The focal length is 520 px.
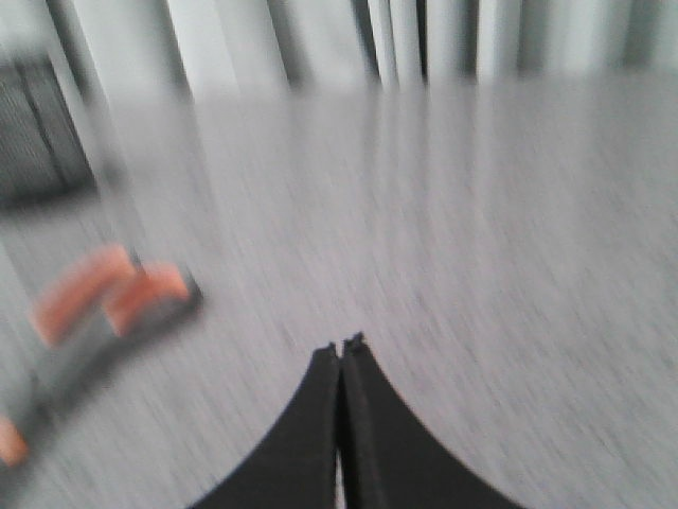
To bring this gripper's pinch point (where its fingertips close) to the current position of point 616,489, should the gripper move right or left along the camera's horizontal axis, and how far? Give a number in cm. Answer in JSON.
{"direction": "right", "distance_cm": 8.4}

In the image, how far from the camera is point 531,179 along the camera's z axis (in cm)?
37.2

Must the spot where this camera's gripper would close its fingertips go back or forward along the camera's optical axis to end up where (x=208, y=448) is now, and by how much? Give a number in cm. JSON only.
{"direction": "forward", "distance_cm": 7.8}

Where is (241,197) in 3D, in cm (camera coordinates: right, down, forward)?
(-7.8, -3.5, 39.8)

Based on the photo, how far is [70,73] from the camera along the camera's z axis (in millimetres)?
689

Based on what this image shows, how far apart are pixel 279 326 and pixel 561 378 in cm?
12.8

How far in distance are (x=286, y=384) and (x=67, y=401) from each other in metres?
0.09

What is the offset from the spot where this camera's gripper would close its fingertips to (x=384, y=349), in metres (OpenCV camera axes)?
(0.018, 0.015, 0.114)

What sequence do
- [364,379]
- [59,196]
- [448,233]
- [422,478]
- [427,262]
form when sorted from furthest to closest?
[59,196]
[448,233]
[427,262]
[364,379]
[422,478]

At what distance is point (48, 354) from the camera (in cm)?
24.9

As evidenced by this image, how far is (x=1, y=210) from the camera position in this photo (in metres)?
0.40

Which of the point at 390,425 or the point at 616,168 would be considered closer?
the point at 390,425

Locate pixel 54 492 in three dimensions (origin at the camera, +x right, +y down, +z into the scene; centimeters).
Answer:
(-10.5, 9.0, 18.9)

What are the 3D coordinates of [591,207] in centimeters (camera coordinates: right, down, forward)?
(15.5, -2.3, 32.7)

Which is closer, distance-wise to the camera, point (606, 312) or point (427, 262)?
point (606, 312)

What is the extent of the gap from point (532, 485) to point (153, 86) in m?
0.65

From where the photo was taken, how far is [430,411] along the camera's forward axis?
19.8cm

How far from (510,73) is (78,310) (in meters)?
0.54

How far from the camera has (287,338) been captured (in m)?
0.24

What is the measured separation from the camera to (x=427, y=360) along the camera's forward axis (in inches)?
8.76

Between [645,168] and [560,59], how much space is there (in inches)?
11.75

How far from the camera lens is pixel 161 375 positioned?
23.4cm

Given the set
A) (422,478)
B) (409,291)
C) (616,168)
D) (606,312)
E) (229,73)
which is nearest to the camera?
(422,478)

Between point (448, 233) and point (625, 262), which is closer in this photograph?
point (625, 262)

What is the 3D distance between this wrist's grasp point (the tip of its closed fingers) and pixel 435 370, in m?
0.11

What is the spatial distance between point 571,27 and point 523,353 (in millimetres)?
509

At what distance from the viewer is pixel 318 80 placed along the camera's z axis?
0.68m
